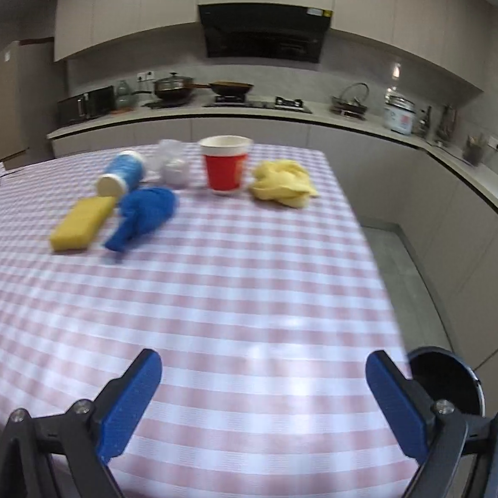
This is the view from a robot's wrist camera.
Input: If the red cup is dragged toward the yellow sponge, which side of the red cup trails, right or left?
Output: Right
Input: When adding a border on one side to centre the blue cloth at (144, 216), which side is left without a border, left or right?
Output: Right
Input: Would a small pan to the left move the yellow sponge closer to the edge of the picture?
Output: No
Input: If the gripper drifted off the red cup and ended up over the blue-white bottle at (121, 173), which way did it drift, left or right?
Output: Left
